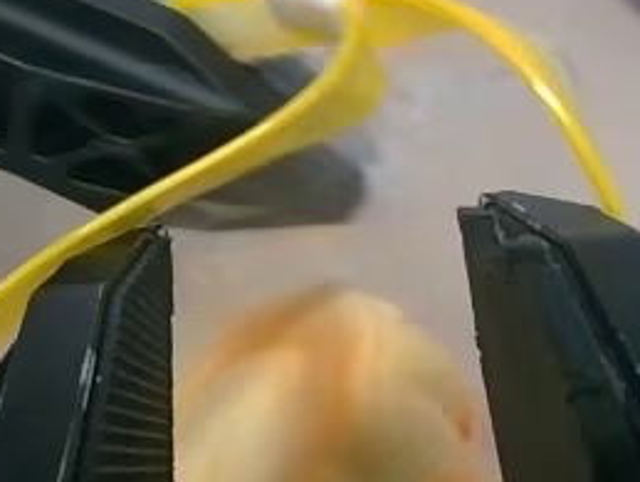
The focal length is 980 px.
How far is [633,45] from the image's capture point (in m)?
0.440

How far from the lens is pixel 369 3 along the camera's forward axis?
0.316 ft

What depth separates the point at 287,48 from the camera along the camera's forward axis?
102mm

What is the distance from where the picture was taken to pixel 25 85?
10.2 centimetres

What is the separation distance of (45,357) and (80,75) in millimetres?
40

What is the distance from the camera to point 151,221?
0.351 feet

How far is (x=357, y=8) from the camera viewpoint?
9.5 cm

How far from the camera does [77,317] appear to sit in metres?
0.075

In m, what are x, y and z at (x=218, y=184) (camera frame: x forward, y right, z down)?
(0.100, -0.011, -0.006)

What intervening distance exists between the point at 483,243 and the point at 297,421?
6.8 cm

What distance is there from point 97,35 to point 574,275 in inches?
2.20

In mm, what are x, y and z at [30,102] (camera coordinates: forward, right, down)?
(103, -31, -15)

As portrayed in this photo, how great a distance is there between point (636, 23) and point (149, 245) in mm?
405

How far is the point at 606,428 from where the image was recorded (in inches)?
2.65

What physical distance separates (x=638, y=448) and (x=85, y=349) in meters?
0.038

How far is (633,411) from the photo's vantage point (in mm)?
67

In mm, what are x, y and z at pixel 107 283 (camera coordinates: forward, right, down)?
(79, -17, 3)
